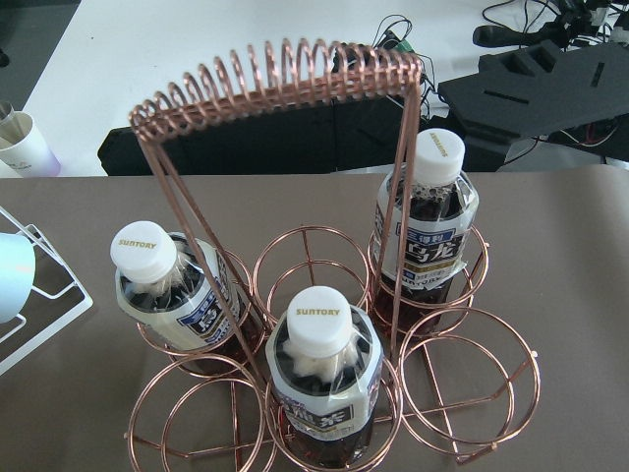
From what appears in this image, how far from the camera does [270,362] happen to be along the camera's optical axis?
239 mm

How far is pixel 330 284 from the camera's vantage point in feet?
1.49

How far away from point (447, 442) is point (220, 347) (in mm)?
202

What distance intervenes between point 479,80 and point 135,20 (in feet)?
2.23

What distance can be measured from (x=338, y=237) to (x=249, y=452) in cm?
22.0

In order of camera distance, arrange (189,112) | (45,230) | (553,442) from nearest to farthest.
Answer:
(189,112)
(553,442)
(45,230)

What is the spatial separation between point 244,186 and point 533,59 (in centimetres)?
39.9

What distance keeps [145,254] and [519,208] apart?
39.3 cm

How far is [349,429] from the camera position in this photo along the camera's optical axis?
0.870 ft

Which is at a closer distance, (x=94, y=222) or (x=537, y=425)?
(x=537, y=425)

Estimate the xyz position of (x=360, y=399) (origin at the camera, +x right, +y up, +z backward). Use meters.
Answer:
(0.023, -0.083, -0.235)

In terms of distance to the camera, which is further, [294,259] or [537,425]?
[294,259]

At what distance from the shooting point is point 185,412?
0.40 meters

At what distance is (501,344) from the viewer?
0.41 m

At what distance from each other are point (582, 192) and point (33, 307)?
0.58 metres

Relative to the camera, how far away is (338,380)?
0.23m

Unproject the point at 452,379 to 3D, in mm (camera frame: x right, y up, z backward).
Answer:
(120, -122, -398)

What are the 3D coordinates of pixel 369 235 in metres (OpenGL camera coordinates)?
(0.057, 0.003, -0.479)

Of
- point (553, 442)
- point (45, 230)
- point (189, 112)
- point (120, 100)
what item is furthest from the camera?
point (120, 100)

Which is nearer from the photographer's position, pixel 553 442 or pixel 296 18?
pixel 553 442

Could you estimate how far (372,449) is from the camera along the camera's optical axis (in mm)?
373

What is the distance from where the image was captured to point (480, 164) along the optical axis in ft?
1.71

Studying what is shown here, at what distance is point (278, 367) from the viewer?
233 millimetres
